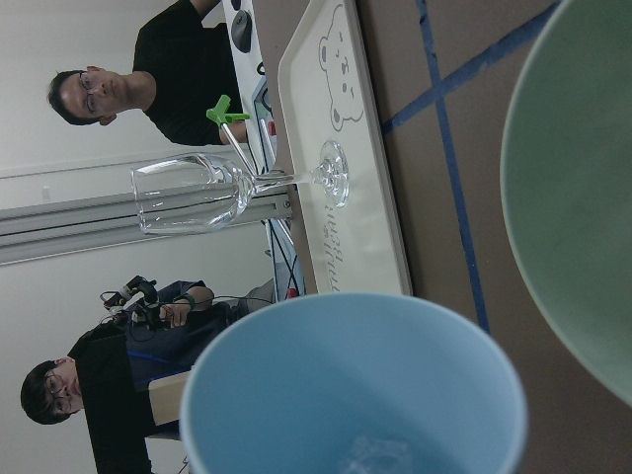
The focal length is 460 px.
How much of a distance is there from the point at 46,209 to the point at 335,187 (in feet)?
1.173

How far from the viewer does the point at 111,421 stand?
1119mm

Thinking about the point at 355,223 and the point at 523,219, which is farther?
the point at 355,223

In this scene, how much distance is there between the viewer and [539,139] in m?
0.164

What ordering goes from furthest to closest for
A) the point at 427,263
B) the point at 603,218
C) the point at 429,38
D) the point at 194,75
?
the point at 194,75, the point at 427,263, the point at 429,38, the point at 603,218

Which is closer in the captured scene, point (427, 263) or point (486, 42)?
point (486, 42)

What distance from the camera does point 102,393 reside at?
111.7 cm

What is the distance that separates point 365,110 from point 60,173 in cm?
235.9

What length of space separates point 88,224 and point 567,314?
1.816 ft

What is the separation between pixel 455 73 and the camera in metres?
0.275

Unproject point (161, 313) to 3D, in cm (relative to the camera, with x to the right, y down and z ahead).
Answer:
(-44.5, 21.2, 132.0)

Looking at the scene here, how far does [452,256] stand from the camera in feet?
1.019

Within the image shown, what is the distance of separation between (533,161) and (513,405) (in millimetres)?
86

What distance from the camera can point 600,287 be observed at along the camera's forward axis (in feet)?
0.544

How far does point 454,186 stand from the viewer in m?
0.295

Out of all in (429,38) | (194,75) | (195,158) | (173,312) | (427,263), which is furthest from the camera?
(194,75)

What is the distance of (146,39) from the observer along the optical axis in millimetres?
1596

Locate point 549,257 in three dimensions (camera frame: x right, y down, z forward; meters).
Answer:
(0.087, 0.007, 0.171)

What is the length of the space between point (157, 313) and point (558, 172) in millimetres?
1264

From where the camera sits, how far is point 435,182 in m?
0.313

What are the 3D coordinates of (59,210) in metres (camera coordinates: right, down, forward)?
(-0.315, -0.035, 0.562)

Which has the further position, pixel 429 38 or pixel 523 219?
pixel 429 38

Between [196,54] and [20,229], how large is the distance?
1.232 m
